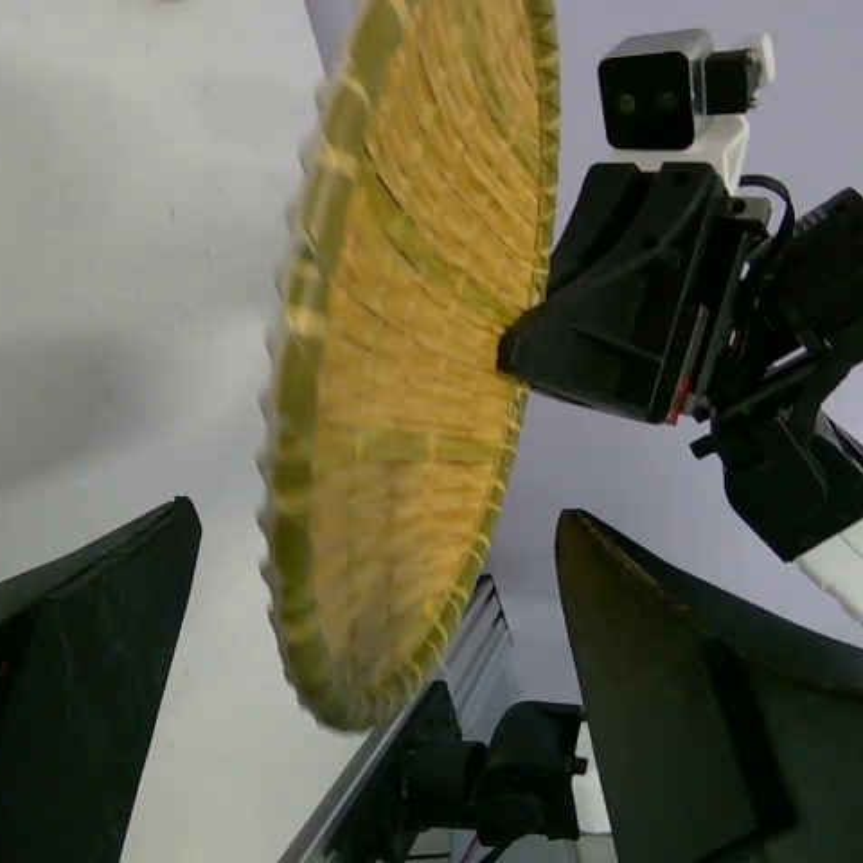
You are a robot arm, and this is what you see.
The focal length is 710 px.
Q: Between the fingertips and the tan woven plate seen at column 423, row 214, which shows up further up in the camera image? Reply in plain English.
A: In the camera image, the tan woven plate seen at column 423, row 214 appears further up.
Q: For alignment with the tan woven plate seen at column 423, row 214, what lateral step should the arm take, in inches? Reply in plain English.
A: 0.4in to the right or so.
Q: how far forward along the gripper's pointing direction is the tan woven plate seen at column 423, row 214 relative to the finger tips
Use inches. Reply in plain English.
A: 2.3in forward.
